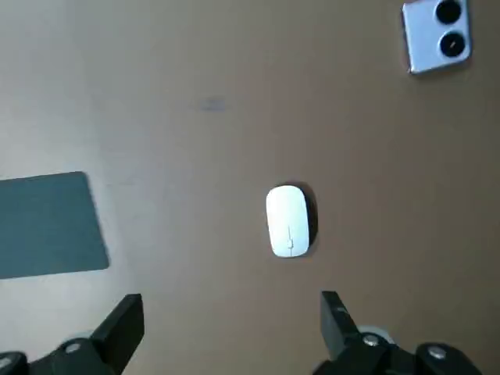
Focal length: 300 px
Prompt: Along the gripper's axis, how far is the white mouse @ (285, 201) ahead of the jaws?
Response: 0.294 m

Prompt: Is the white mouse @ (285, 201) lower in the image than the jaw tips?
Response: No

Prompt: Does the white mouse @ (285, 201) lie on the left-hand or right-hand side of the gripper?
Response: Right

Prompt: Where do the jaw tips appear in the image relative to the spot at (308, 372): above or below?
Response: Above

